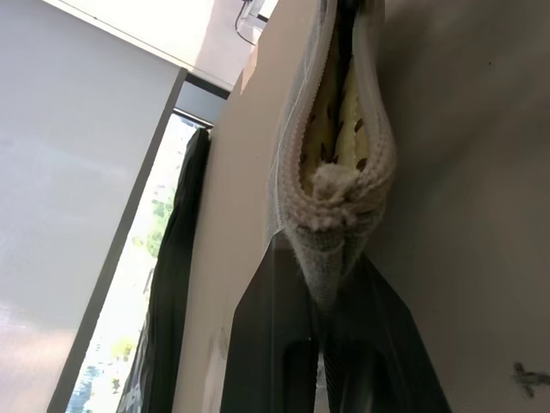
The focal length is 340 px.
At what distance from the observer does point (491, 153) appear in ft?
0.328

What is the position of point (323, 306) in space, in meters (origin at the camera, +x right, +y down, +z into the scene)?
(0.009, 0.019, 0.065)

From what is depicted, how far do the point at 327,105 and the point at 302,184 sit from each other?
29mm

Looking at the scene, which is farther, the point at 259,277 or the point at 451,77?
the point at 451,77

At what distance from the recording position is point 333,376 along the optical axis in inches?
2.59

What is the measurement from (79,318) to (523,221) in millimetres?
821

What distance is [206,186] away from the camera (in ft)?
1.769

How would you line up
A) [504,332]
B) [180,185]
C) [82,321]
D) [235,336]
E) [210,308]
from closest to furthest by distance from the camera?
1. [235,336]
2. [504,332]
3. [210,308]
4. [180,185]
5. [82,321]

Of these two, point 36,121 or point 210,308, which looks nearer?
point 210,308

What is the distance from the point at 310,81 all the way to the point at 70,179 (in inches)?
37.36

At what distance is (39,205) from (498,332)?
93.7cm

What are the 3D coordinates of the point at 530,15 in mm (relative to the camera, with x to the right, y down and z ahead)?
(78, -59, 103)

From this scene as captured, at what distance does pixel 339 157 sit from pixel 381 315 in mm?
33

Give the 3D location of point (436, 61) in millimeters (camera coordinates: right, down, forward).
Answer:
(65, -58, 134)

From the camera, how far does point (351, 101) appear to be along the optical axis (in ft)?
0.261

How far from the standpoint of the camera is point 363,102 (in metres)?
0.073

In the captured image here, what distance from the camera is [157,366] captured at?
342 millimetres

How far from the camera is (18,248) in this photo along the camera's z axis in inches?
28.46

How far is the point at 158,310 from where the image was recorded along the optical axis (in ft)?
1.262

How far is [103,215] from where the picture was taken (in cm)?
86.1

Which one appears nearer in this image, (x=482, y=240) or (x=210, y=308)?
(x=482, y=240)

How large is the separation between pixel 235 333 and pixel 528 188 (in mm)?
83

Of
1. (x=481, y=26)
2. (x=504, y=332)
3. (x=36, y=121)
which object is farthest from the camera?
(x=36, y=121)
